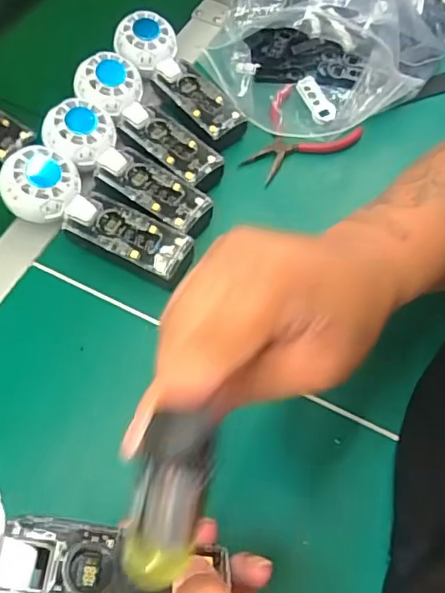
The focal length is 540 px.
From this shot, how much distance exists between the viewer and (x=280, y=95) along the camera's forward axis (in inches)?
21.85

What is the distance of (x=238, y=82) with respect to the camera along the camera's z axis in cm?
57.5

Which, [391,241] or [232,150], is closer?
[391,241]

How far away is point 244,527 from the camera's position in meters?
0.379

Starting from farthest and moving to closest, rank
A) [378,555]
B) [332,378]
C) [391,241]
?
[378,555] > [391,241] > [332,378]

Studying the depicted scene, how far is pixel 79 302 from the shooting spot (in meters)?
0.453

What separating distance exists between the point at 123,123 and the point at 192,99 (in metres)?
0.074

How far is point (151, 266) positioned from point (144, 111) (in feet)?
0.552

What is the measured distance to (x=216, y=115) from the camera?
20.39 inches

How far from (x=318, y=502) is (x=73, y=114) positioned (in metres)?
0.374

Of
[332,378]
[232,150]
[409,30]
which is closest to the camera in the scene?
[332,378]

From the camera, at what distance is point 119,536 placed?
266 mm

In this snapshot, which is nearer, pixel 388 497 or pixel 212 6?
pixel 388 497

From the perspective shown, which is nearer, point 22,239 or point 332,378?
point 332,378

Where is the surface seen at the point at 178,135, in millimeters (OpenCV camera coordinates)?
(-42, -155, 506)

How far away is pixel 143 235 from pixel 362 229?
215mm

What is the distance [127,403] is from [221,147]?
0.833ft

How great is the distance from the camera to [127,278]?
0.464 metres

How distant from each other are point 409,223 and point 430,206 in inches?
1.11

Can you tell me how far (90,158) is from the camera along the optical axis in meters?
0.480

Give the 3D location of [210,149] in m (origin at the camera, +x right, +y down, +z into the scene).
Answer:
(-0.011, -0.140, 0.502)

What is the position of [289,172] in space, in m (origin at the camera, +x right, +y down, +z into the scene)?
(0.065, -0.123, 0.521)

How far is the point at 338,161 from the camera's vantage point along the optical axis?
1.734ft
